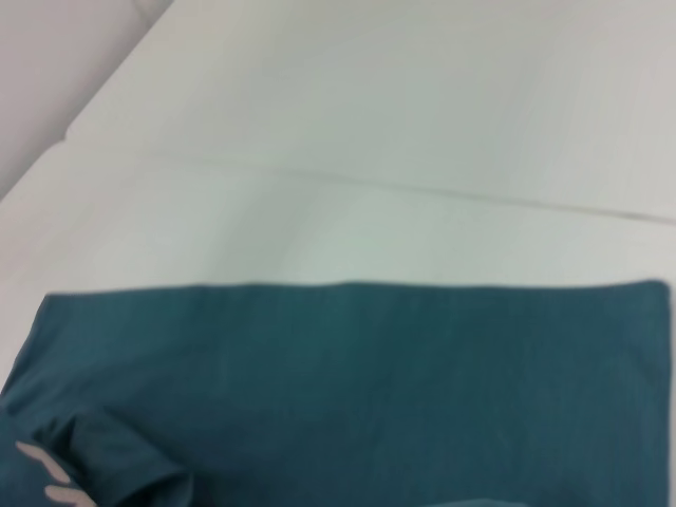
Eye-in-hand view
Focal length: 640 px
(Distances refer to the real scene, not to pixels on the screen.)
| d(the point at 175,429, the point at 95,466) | 2 inches |
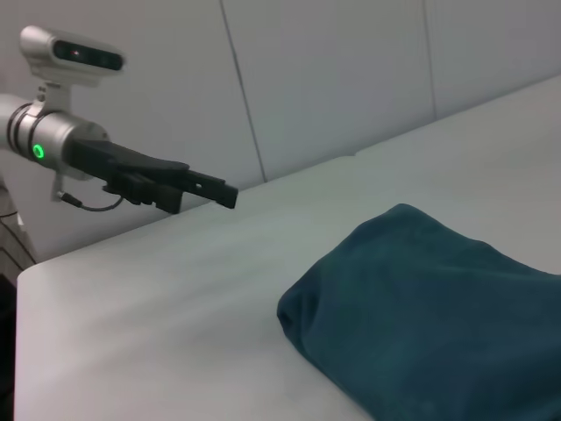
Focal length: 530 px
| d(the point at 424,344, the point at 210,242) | 15 inches |
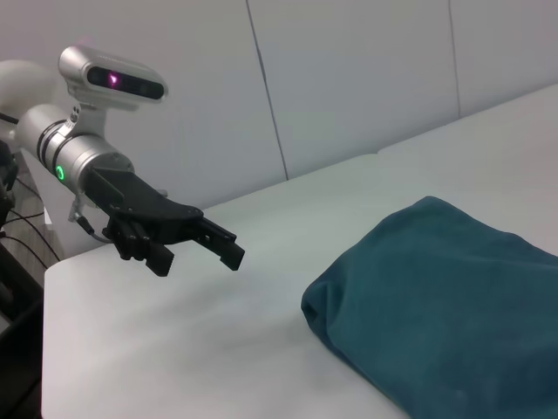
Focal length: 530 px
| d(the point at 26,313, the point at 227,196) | 15 inches |
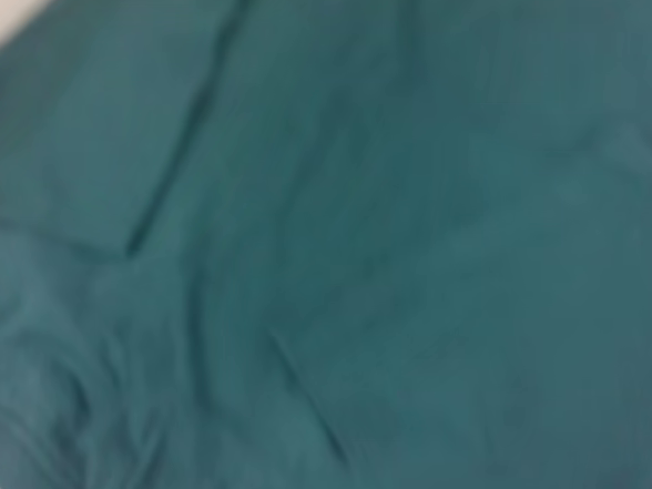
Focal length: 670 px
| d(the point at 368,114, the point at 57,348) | 8 inches |
